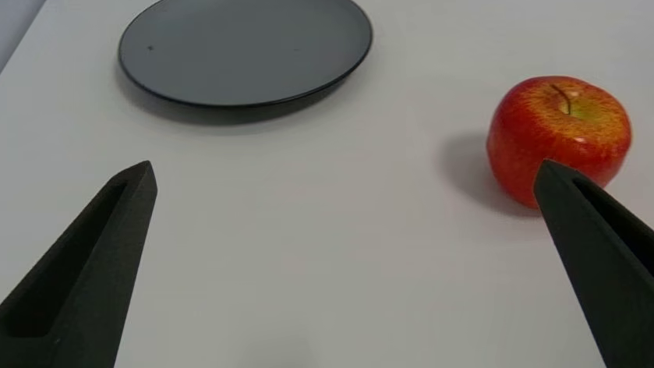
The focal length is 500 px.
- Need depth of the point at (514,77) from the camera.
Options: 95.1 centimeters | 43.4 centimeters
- 43.4 centimeters
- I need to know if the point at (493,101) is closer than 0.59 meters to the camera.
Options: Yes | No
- Yes
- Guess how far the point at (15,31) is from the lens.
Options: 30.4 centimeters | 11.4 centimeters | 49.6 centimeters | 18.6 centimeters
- 49.6 centimeters
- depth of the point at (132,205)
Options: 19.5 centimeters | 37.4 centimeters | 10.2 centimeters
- 10.2 centimeters
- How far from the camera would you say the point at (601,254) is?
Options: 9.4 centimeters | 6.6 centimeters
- 9.4 centimeters
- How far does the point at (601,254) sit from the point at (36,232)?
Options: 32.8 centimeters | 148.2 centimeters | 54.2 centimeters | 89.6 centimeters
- 32.8 centimeters
